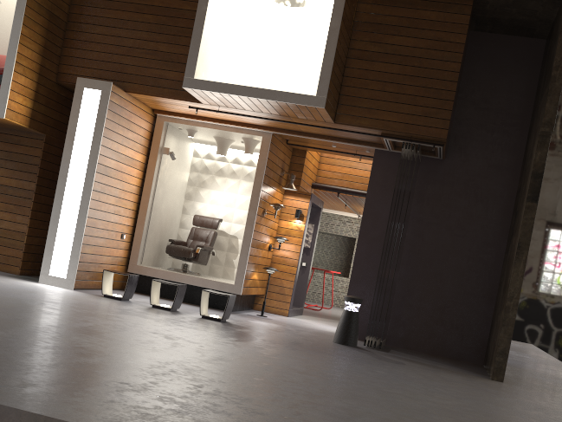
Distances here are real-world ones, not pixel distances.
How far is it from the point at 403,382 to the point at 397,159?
17.0 ft

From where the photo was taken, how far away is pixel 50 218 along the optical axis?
1132 cm

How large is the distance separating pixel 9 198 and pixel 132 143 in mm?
2096

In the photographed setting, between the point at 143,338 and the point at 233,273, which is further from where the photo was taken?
the point at 233,273

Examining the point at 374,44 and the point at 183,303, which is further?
the point at 183,303

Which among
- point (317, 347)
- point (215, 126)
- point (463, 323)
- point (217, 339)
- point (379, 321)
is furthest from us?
point (215, 126)

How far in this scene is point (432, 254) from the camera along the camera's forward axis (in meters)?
12.0

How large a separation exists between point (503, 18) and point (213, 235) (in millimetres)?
6001

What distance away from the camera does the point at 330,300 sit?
854 inches

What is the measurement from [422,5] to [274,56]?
2.45m

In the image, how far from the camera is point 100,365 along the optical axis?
18.1 ft

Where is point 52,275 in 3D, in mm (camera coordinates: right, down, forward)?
(-3363, 956, 11226)

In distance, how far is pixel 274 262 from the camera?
1411cm

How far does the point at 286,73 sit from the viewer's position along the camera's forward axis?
39.8ft

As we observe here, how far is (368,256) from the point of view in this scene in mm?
12188

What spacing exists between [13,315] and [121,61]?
223 inches

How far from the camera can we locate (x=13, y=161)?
1208cm

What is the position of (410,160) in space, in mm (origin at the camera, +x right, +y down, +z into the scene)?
(1853, -710, 11034)

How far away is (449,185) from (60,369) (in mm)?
8229

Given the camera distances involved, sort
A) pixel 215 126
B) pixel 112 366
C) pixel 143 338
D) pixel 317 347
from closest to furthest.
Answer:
pixel 112 366 < pixel 143 338 < pixel 317 347 < pixel 215 126

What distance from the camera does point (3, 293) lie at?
29.5 ft

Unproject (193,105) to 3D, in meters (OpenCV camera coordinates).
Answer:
(-1.33, -1.60, 11.80)

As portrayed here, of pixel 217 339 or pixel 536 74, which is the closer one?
pixel 217 339
